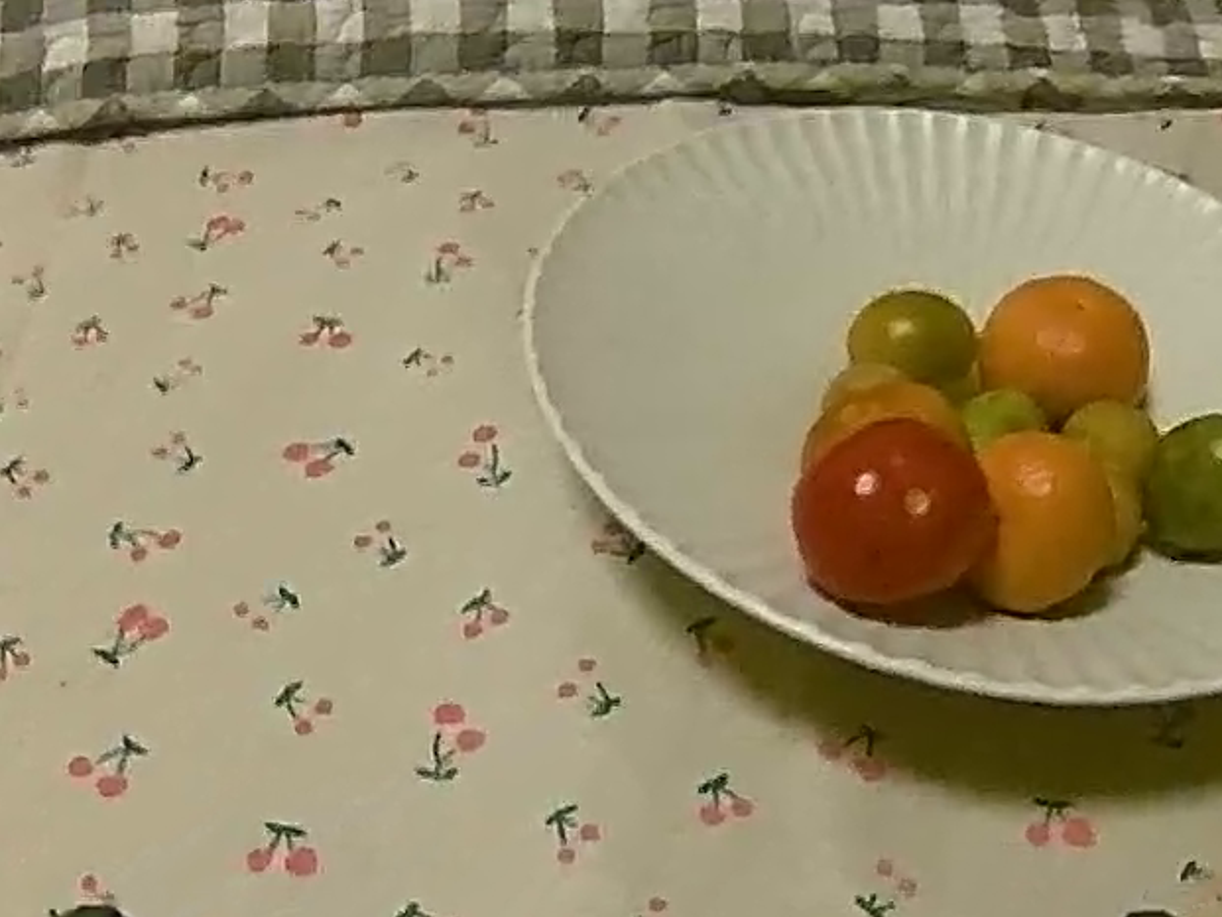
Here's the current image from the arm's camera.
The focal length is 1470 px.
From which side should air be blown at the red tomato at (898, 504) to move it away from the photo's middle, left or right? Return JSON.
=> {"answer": "left"}
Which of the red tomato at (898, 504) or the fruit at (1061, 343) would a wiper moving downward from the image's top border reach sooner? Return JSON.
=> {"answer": "the fruit"}
